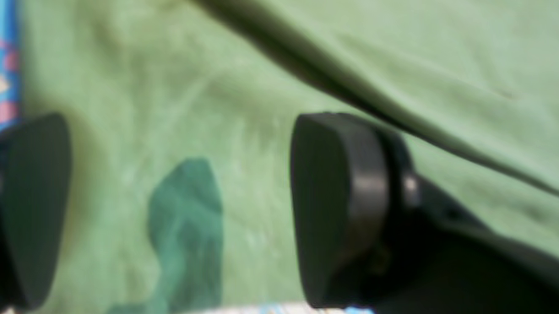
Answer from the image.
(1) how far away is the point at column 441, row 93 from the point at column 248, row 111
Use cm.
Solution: 10.1 centimeters
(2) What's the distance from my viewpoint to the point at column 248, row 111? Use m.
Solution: 0.182 meters
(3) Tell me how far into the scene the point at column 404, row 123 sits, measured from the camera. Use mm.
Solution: 222 millimeters
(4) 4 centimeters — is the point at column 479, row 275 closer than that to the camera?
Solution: no
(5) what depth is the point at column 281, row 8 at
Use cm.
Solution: 19.1 centimeters
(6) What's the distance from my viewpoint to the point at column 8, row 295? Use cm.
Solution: 8.2 centimeters
